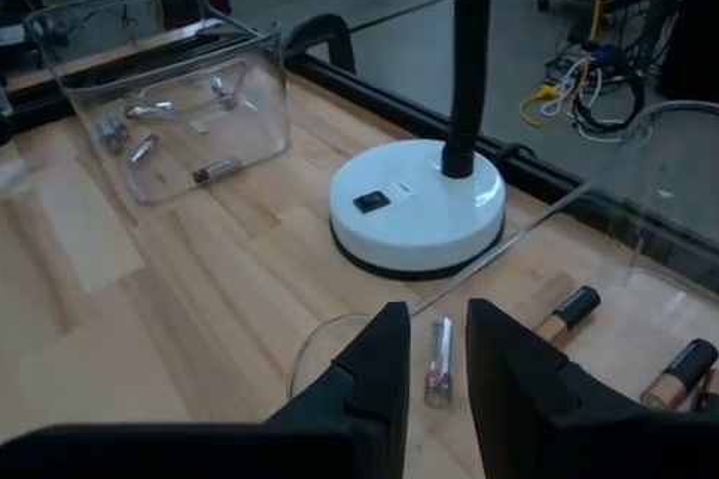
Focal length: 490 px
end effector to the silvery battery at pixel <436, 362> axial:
5 in
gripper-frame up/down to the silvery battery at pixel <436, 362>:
4 in down
